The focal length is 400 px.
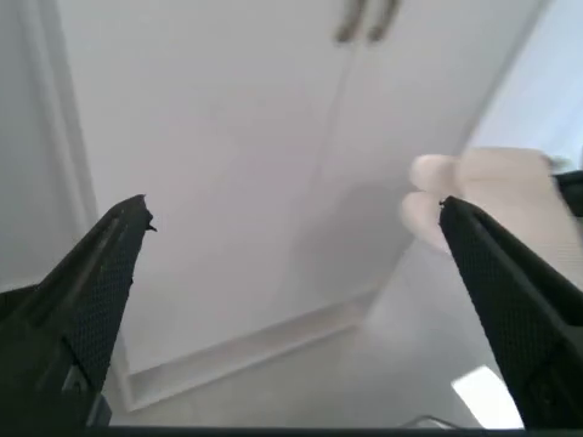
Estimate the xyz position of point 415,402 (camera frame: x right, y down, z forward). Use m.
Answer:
(0.212, 0.315, 0.685)

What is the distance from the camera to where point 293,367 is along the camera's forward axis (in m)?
0.673

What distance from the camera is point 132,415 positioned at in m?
0.559

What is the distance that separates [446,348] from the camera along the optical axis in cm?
77.4

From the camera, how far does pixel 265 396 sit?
2.064ft

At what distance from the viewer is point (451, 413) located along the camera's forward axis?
0.689 m

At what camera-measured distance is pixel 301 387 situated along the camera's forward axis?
0.652m

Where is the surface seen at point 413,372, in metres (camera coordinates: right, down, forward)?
(0.219, 0.277, 0.723)

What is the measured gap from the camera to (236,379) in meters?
0.635

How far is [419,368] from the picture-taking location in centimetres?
73.2

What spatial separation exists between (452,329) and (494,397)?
0.136 metres

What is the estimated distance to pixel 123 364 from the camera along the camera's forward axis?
46.9cm

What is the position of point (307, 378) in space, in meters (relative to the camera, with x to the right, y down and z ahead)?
(0.027, 0.269, 0.666)
